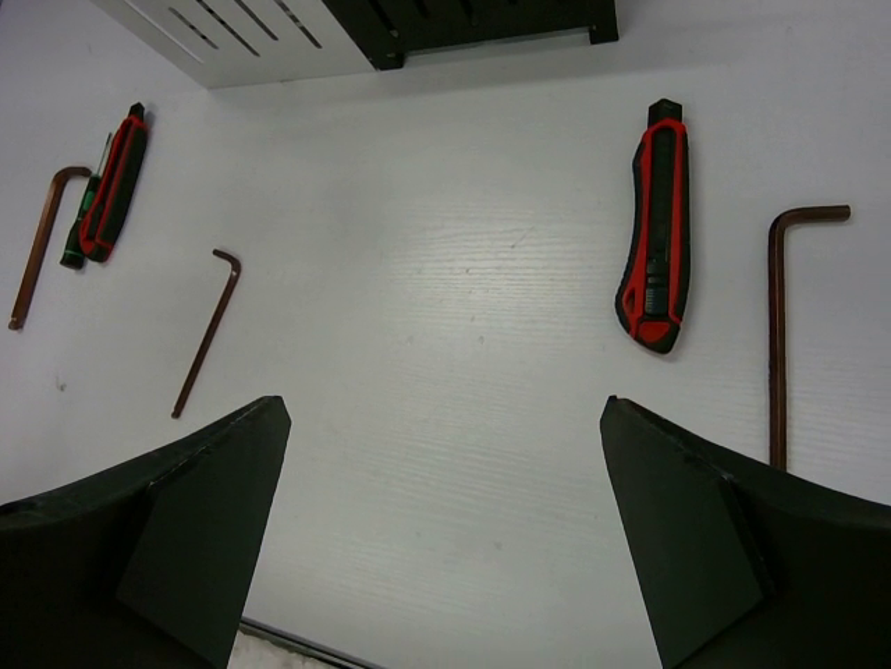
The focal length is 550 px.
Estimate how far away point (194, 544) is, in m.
0.097
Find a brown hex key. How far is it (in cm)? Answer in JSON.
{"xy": [812, 215], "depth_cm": 30.6}
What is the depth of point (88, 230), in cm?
51.5
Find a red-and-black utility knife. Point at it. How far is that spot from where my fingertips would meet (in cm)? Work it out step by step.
Where the fingertips would meet: pixel (440, 409), depth ~ 14.9 cm
Red-and-black utility knife: pixel (650, 298), depth ~ 31.7 cm
Forward = object depth - fingertip depth = 31.7 - 14.9 = 16.8 cm
Right of the fingertips ~ 12.2 cm
Down from the fingertips ~ -4.0 cm
Total distance = sqrt(forward**2 + right**2 + down**2) = sqrt(16.8**2 + 12.2**2 + (-4.0)**2) = 21.1 cm
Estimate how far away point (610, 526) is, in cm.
32.0
